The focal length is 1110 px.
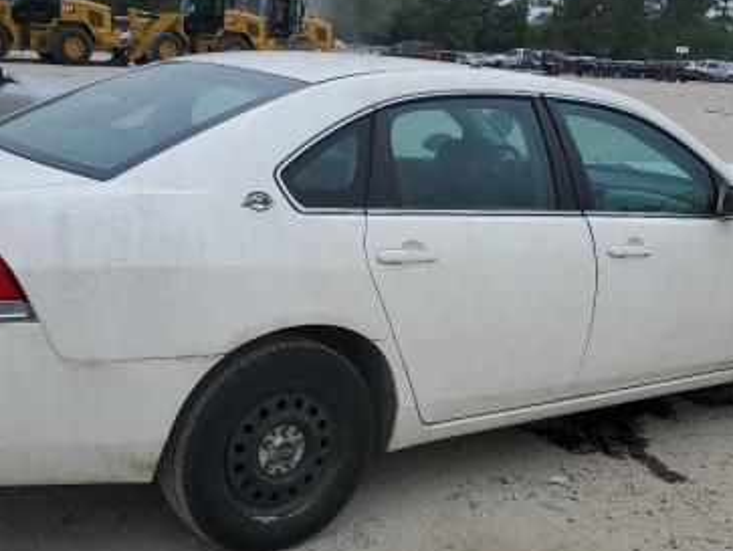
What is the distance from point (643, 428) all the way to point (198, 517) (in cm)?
236

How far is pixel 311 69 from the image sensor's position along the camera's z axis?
152 inches

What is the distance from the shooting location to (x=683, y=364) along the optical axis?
14.7ft

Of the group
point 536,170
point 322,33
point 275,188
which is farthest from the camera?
point 322,33

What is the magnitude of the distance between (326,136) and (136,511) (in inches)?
56.3

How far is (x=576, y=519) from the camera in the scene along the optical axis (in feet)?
12.9

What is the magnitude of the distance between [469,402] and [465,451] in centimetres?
74

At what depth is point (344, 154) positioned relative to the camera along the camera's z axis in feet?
11.6

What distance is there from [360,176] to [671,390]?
1.80 m

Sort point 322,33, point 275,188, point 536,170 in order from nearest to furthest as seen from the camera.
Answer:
point 275,188 → point 536,170 → point 322,33

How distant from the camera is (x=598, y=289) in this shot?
404 centimetres

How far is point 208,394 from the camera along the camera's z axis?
3186 millimetres

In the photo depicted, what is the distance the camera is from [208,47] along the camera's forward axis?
35277 mm

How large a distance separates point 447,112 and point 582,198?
0.63m

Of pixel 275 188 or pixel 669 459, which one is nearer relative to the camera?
pixel 275 188

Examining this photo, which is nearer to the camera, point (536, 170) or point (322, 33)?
point (536, 170)

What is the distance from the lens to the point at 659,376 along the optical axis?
4420mm

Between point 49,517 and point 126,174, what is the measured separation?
1.26m

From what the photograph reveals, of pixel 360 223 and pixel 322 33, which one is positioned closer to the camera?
pixel 360 223

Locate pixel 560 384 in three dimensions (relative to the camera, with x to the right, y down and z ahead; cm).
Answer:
(71, 40, 404)

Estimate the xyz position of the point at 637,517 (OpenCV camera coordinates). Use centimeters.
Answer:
(99, 88, 397)

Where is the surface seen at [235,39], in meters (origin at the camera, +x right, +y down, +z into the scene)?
(-4.07, -7.34, 34.80)

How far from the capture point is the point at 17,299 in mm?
2876
